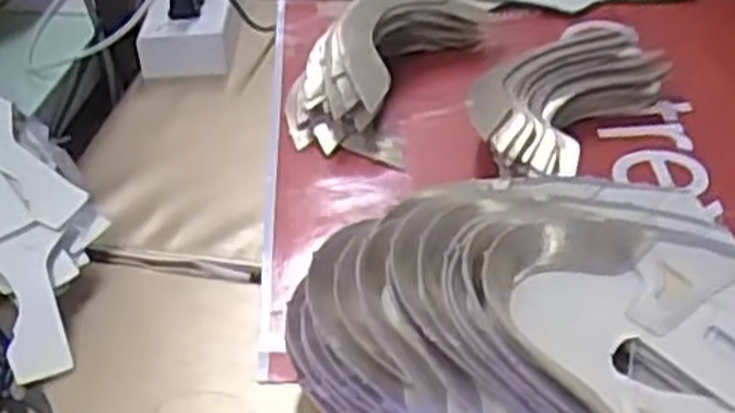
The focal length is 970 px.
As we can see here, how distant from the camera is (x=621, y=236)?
494 millimetres

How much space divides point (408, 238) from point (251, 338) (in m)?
0.12

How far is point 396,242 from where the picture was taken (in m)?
0.47

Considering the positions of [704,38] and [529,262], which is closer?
[529,262]

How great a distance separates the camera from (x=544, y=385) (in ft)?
1.33

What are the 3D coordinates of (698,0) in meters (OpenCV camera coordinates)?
(0.247, -0.155, 0.776)

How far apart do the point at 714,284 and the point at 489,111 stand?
0.595 ft

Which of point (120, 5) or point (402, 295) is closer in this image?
point (402, 295)

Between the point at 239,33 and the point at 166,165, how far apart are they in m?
0.15

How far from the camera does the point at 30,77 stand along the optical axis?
71.2cm

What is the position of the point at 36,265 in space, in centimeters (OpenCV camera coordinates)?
(-19.1, 3.4, 54.2)

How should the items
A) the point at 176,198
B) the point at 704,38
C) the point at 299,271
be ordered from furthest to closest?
the point at 704,38
the point at 176,198
the point at 299,271

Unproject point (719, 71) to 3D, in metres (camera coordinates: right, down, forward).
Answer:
(0.236, -0.091, 0.697)

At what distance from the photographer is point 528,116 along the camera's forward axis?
2.046 feet

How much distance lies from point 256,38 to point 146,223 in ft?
0.72

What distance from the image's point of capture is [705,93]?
0.69 metres

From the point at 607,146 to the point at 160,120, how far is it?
31.7 cm

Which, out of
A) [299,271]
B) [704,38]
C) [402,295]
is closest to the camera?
[402,295]

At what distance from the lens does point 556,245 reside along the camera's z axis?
476 millimetres

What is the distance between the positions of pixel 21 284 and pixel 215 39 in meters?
0.28

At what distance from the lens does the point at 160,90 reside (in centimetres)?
75.4

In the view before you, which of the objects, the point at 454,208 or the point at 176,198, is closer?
the point at 454,208

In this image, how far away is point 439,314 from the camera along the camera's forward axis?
45.6cm
